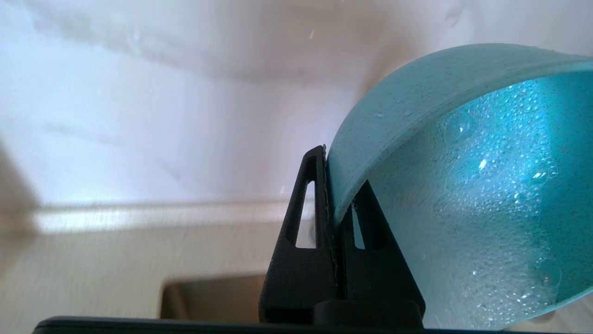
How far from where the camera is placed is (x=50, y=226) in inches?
16.89

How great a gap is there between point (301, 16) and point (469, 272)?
281 mm

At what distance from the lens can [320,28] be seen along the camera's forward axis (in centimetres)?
32.9

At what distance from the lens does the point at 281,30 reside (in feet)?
1.056

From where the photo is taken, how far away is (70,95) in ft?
1.061

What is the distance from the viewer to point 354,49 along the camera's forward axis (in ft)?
1.164

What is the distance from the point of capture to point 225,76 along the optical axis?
0.343 m

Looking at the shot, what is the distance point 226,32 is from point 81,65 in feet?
0.499

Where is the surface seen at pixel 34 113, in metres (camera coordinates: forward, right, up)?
(0.329, -0.290, 0.064)

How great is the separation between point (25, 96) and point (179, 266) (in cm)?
27.0

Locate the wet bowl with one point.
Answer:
[487, 163]

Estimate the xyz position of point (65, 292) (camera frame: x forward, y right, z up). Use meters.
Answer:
(0.382, -0.297, -0.156)

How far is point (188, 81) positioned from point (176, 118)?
53mm

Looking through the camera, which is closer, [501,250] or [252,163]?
[501,250]

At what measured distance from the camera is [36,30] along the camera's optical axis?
0.279 m

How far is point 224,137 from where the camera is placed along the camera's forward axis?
0.398 metres

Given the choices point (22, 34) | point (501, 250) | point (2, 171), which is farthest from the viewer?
point (2, 171)

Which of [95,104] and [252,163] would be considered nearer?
[95,104]
